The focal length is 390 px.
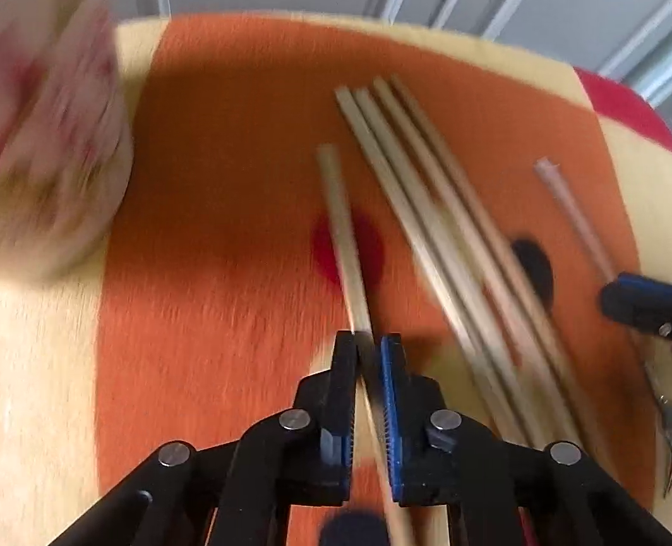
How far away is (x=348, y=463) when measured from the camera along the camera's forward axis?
0.07m

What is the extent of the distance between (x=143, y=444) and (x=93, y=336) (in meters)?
0.04

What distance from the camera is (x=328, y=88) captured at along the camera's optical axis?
0.521 ft

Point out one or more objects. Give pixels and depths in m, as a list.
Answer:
- single pale chopstick (345,244): 0.139 m

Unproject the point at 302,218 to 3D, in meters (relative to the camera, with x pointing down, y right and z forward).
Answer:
(-0.019, -0.012, 0.140)

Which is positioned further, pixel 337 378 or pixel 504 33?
pixel 504 33

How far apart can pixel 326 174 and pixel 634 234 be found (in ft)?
0.59

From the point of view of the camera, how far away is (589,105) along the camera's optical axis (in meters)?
0.20

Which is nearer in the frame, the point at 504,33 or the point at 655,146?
the point at 655,146

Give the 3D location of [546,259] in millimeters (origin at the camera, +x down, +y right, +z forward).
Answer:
(-5, 94, 157)

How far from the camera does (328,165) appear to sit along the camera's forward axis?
148 millimetres

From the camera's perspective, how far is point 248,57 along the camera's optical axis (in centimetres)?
15.6

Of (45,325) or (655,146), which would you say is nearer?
(45,325)

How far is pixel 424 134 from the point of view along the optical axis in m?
0.16

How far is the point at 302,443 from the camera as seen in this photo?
0.08m

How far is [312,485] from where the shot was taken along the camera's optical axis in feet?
0.23

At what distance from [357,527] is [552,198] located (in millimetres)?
168

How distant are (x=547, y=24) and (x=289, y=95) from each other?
518 millimetres
